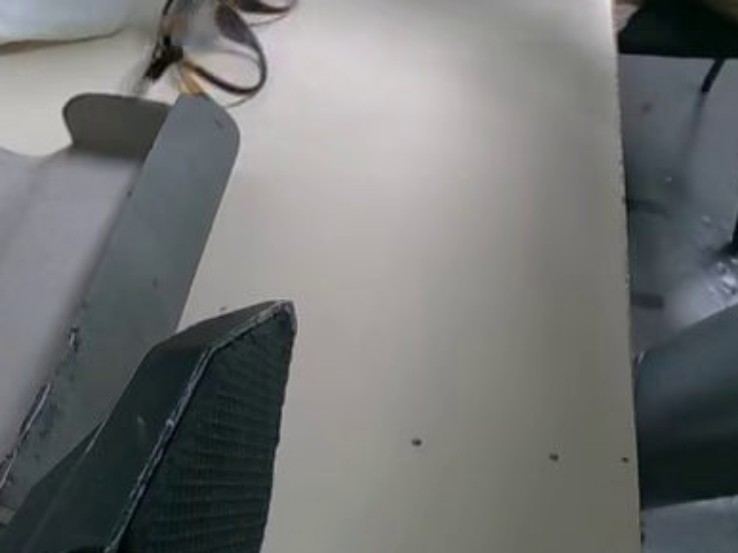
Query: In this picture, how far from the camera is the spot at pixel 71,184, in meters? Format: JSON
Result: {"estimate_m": 0.272}
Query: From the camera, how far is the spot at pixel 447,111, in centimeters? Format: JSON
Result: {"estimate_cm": 30.3}
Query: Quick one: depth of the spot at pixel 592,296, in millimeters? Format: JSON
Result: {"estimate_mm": 234}
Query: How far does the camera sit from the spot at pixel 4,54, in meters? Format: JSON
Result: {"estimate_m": 0.331}
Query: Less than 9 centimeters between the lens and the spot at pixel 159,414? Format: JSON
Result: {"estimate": true}
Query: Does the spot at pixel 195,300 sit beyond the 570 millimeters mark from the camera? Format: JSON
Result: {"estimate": false}
